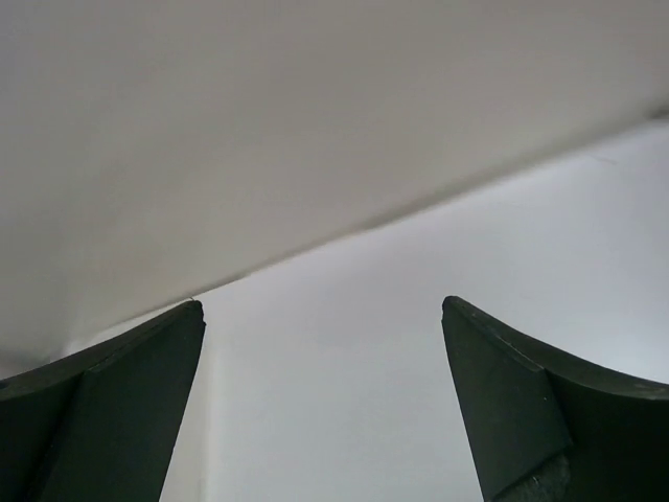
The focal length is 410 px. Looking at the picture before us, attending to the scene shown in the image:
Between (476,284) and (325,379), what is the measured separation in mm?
226

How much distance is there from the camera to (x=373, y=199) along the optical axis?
60.3 centimetres

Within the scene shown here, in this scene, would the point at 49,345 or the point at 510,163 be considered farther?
the point at 49,345

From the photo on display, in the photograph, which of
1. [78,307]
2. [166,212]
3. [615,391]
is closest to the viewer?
[615,391]

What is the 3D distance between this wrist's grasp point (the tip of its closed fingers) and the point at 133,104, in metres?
0.350

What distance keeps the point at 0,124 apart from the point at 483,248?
53.2 cm

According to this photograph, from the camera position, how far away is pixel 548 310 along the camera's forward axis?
46.1 cm

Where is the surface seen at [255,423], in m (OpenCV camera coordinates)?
(-0.109, 0.227, 0.552)

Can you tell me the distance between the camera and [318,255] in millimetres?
628

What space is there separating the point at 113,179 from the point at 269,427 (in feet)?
1.186

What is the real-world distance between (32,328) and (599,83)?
3.049 feet

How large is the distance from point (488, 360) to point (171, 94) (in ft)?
1.294

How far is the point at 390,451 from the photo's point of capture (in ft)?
1.530

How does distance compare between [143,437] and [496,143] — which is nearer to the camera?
[143,437]

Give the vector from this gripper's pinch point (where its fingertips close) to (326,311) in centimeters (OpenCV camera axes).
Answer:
(-0.9, 6.1, 43.2)

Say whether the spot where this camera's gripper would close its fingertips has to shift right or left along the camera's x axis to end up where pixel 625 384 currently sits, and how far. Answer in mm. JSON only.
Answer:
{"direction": "right", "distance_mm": 55}

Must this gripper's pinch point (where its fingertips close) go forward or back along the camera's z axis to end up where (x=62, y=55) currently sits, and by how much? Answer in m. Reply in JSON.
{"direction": "forward", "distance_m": 0.193}

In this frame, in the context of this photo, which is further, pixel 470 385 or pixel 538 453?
pixel 470 385

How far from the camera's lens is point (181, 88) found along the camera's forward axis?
0.391m

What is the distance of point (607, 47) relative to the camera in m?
0.459

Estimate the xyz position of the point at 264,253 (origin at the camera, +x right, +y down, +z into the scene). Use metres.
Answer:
(-0.114, -0.001, 0.660)

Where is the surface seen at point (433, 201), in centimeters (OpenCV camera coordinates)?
(13.7, -7.5, 58.7)

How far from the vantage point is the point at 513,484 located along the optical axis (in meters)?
0.090

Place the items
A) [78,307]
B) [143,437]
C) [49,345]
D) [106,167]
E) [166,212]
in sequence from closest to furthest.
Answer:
1. [143,437]
2. [106,167]
3. [166,212]
4. [78,307]
5. [49,345]

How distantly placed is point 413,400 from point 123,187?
1.377 ft

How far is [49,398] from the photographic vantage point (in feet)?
0.231

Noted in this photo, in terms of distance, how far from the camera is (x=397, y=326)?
527 mm
